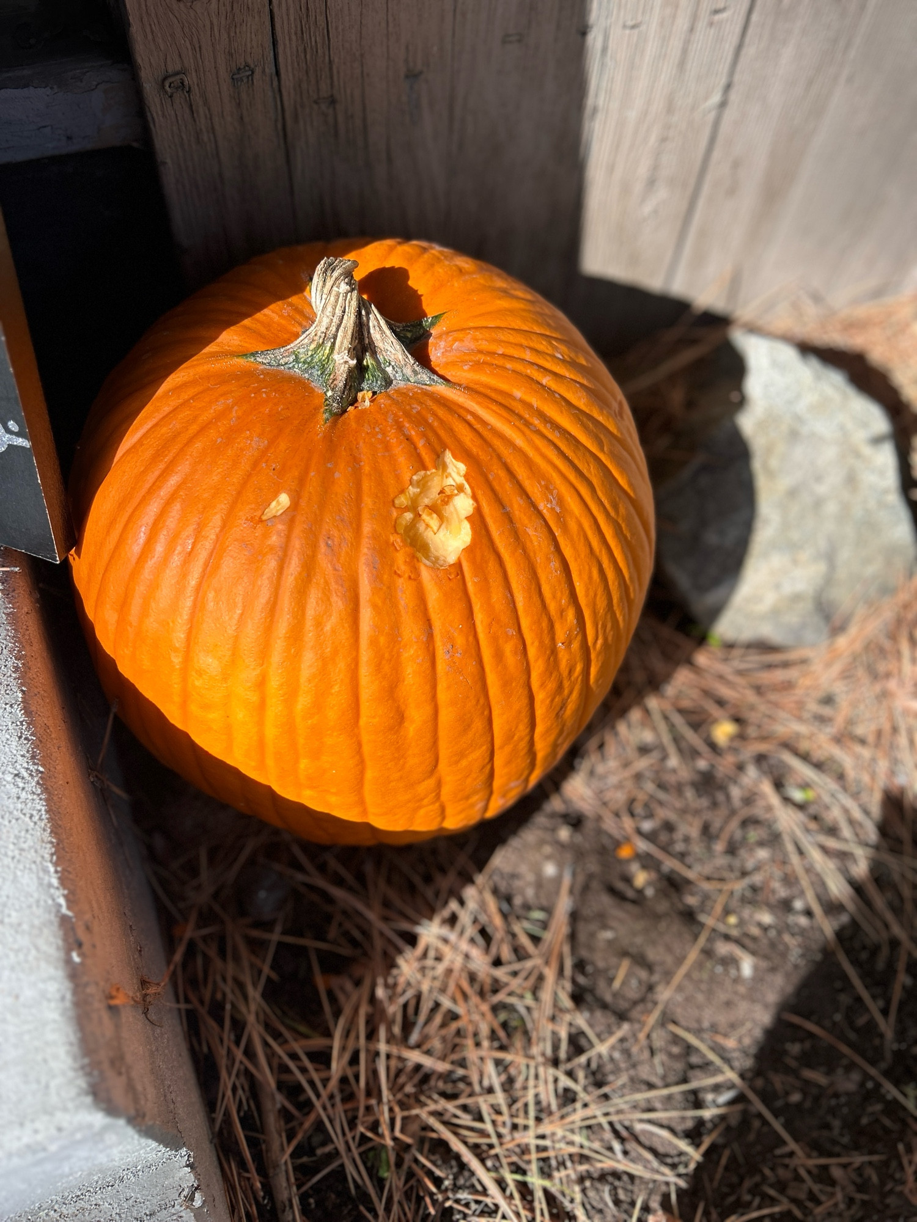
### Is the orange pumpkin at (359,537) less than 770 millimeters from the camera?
yes

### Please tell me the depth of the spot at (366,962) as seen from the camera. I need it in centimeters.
around 73.1 centimeters

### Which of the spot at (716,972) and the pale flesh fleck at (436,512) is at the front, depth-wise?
the pale flesh fleck at (436,512)

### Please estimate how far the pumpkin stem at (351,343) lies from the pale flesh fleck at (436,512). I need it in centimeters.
around 8.9 centimeters

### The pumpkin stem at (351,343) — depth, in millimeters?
around 587 millimeters

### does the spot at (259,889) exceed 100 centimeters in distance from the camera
no

